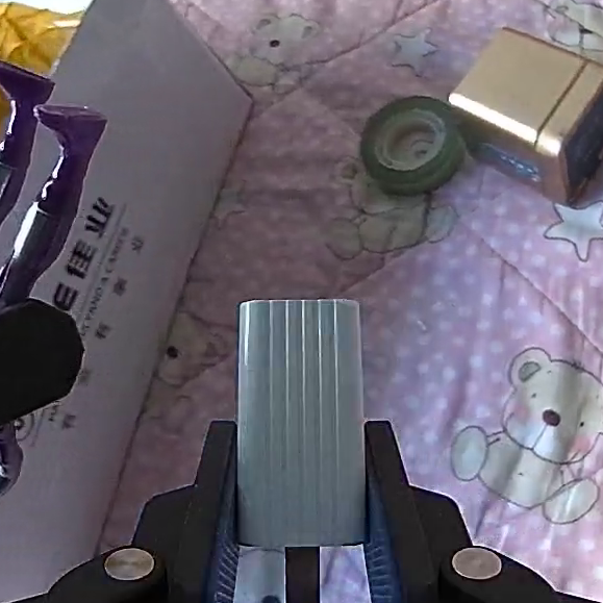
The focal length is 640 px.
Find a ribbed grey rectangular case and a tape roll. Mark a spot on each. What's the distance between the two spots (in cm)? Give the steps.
Ribbed grey rectangular case: at (298, 348), depth ≈ 10.8 cm
Tape roll: at (413, 150), depth ≈ 28.7 cm
Offset in the image plane ≈ 8.8 cm
Depth offset = 28.7 − 10.8 = 17.9 cm
Total distance = √(offset in the image plane² + depth offset²) = √(8.8² + 17.9²) = 19.9 cm
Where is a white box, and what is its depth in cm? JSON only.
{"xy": [135, 61], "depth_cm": 26.0}
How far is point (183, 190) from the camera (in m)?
0.30
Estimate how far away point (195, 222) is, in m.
0.31
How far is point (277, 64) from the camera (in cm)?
35.0
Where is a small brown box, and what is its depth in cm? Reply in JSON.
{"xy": [541, 108], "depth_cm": 21.7}
